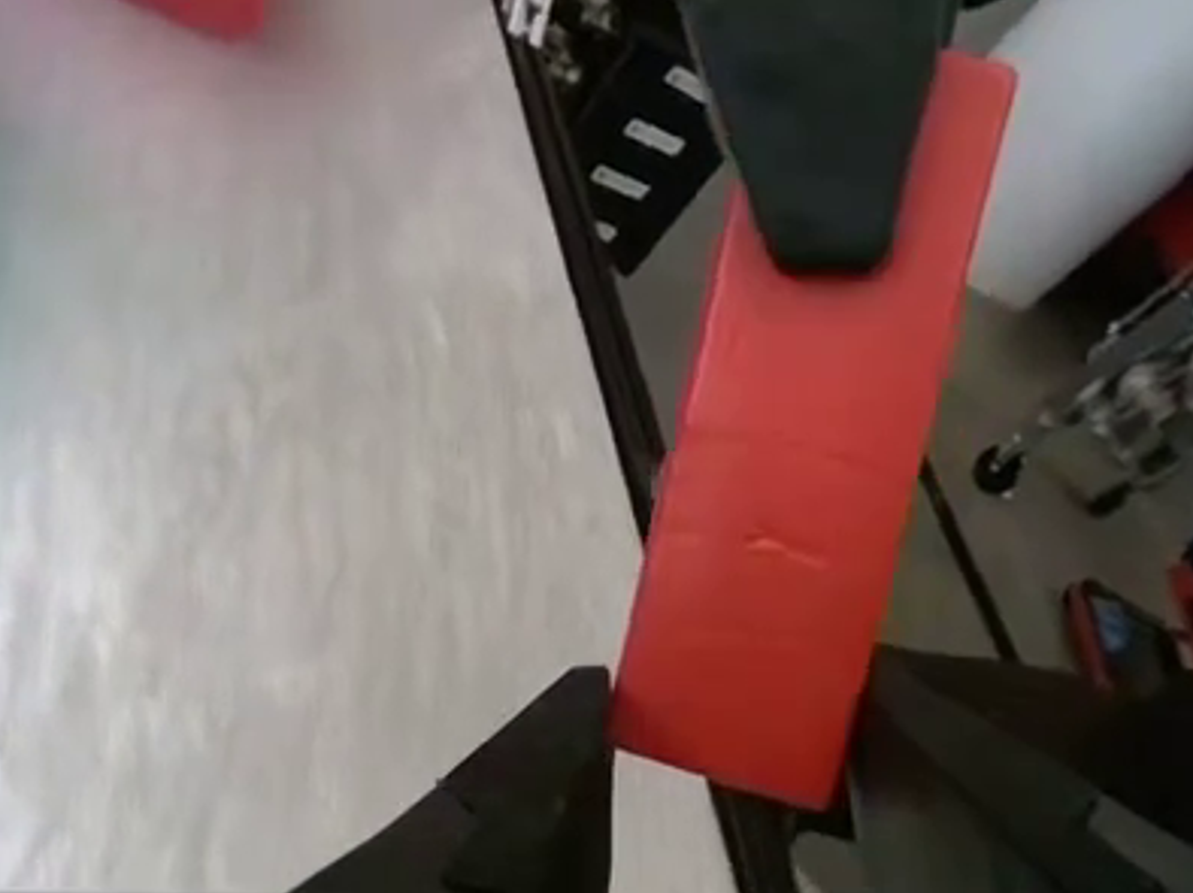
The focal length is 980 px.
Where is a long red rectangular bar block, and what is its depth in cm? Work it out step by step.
Pixel: (822, 349)
Endpoints: (691, 383), (924, 441)
Apparent span = sqrt((924 - 691)^2 + (441 - 383)^2) = 240 px
Physical span ≈ 2.1 cm
Distance from the camera = focal length * physical span / apparent span = 980 * 2.1 / 240 = 8.6 cm
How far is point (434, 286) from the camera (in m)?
0.349
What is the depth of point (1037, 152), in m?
2.871
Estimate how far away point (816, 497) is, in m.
0.089
